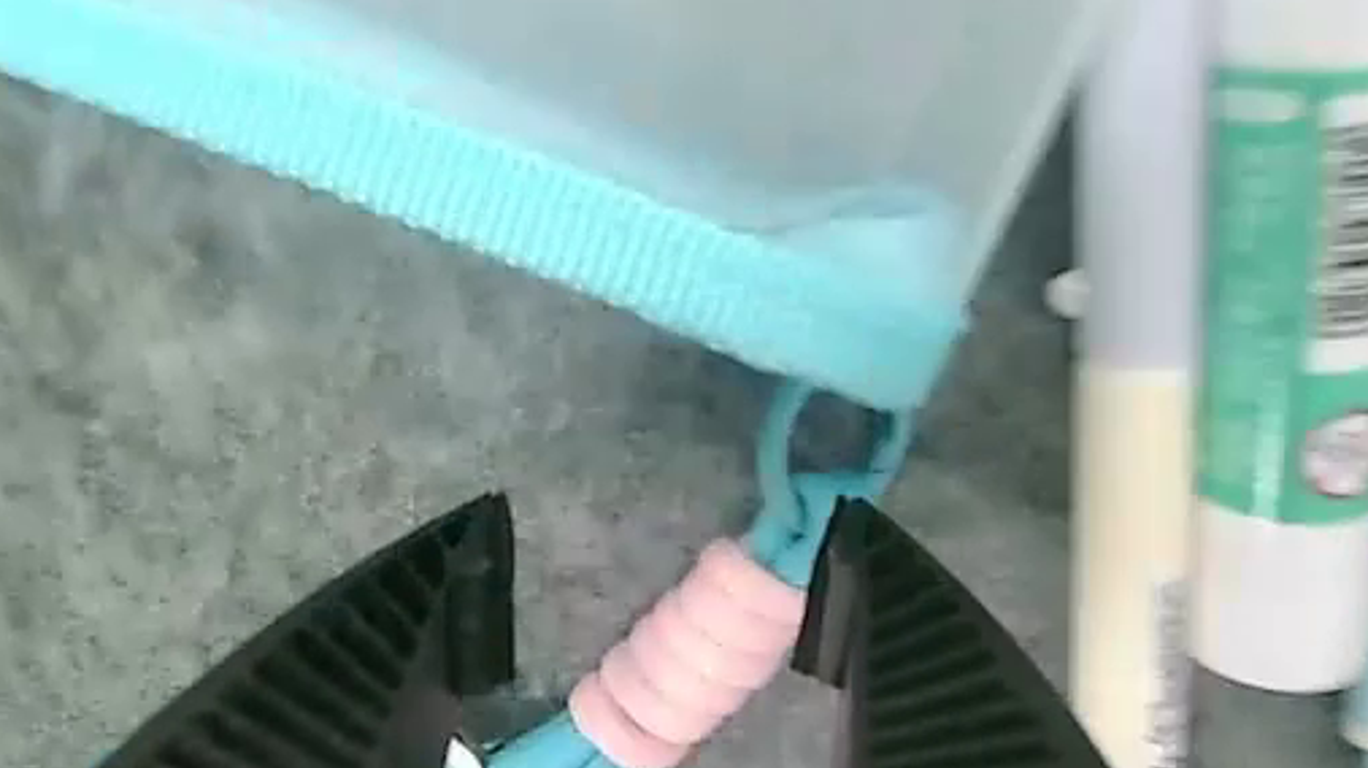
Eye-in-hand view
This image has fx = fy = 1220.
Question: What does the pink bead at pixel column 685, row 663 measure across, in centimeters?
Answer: 1.6 cm.

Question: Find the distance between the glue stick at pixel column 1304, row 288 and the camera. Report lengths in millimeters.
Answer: 121 mm.

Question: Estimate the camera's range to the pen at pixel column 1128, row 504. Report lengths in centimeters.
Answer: 13.4 cm.

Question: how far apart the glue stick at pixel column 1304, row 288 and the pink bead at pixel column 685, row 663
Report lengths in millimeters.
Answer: 78 mm.

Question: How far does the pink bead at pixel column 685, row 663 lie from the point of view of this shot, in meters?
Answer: 0.146 m.

